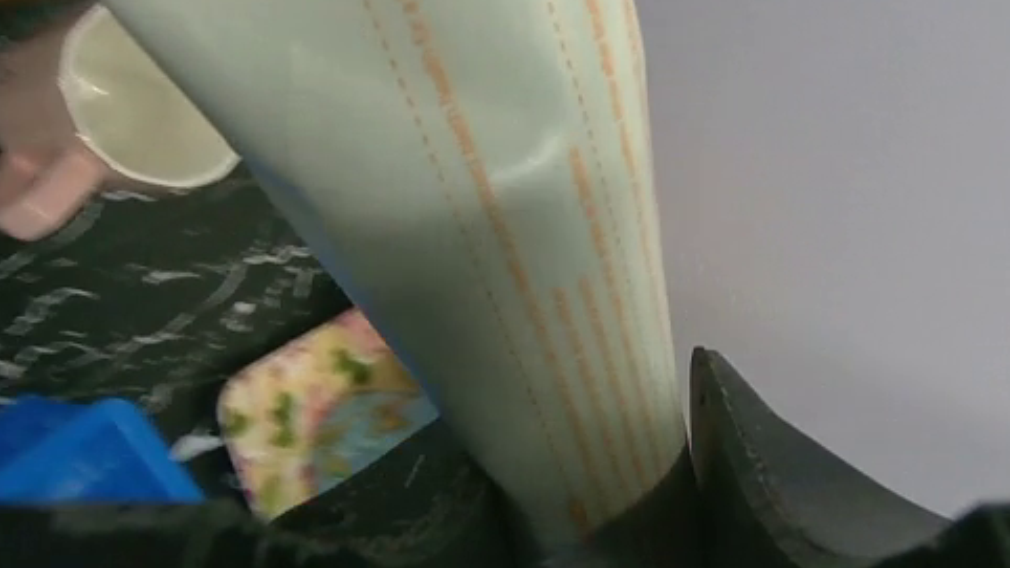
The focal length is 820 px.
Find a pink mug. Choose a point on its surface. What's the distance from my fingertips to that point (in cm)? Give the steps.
Where the fingertips would meet: pixel (618, 369), depth ≈ 14.9 cm
Pink mug: pixel (82, 116), depth ≈ 31.7 cm
Forward = object depth − fingertip depth = 31.7 − 14.9 = 16.8 cm
Right of the fingertips ≈ -21.1 cm
Down from the fingertips ≈ -7.6 cm
Straight-line distance = √(forward² + right² + down²) = √(16.8² + (-21.1)² + (-7.6)²) = 28.0 cm
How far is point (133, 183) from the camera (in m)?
0.341
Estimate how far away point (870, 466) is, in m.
0.689
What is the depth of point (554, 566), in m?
0.106
